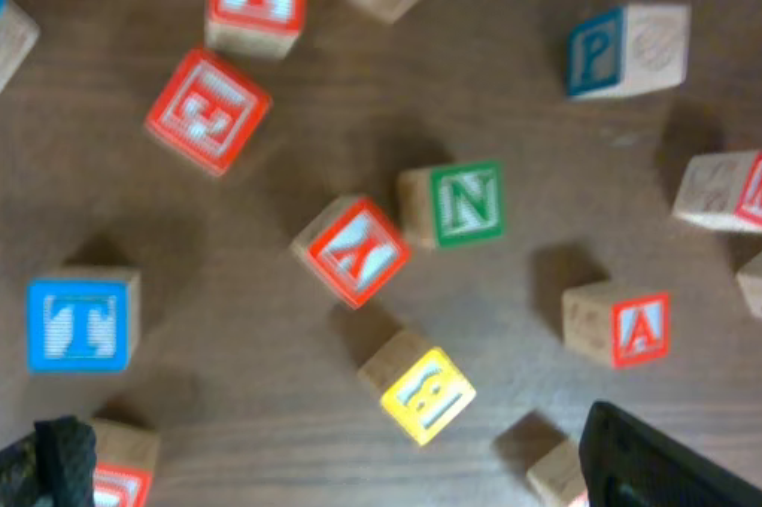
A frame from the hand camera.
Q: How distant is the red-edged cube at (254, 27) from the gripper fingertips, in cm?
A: 13
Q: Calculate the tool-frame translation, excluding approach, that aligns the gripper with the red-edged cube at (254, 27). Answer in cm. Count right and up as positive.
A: [-2, 7]
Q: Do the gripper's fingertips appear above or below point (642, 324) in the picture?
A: below
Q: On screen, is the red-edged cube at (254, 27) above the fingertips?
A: yes
